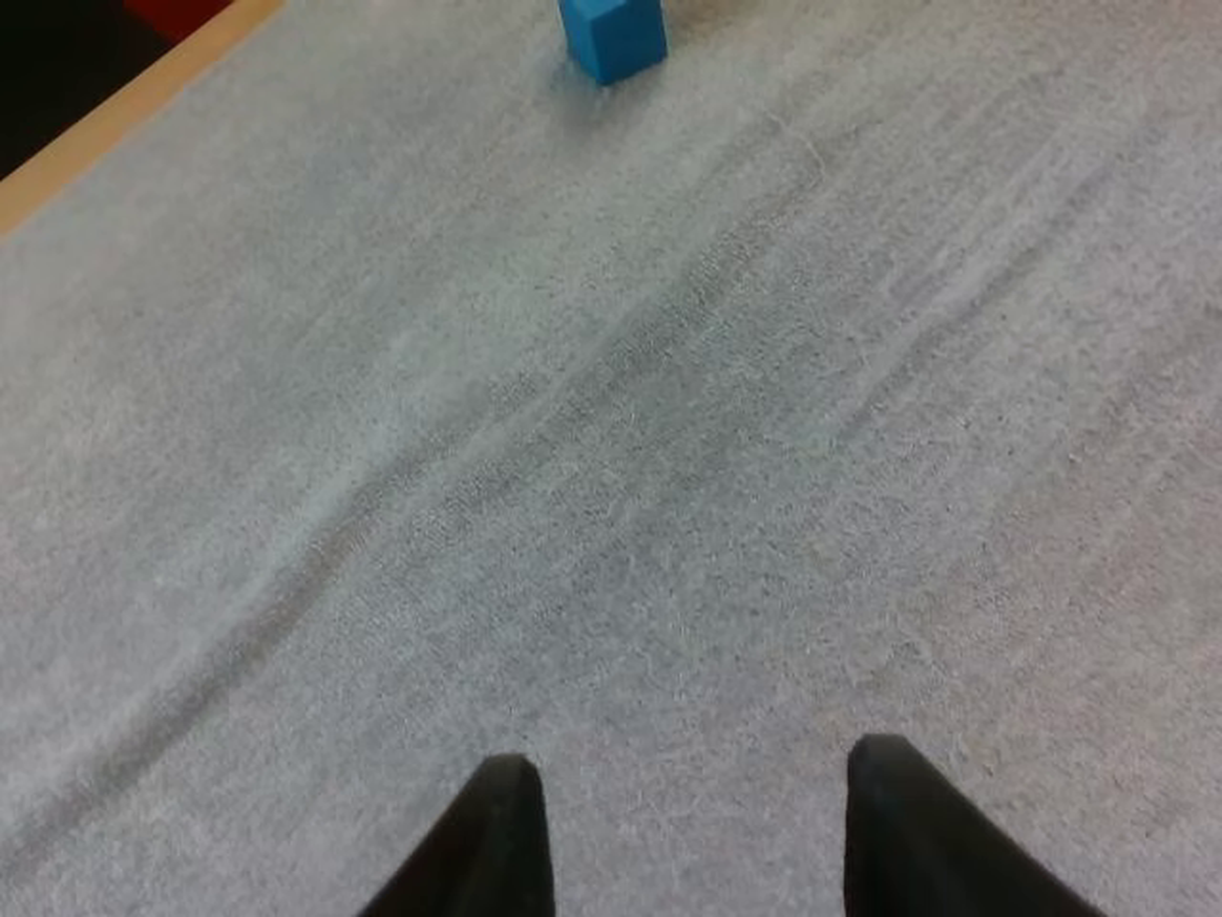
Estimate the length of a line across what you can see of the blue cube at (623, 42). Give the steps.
Actual size ≈ 4.9 cm
Endpoints: (568, 42), (665, 42)
Size in the image = 665 - 568 = 97 px
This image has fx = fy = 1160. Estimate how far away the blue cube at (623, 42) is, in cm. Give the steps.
Depth = focal length · actual size / size in the image = 1160 · 4.9 / 97 = 58.6 cm
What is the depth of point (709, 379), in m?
0.487
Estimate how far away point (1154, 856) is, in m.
0.367
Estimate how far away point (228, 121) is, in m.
0.623
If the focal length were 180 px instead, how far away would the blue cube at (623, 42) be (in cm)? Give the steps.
Depth = focal length · actual size / size in the image = 180 · 4.9 / 97 = 9.1 cm
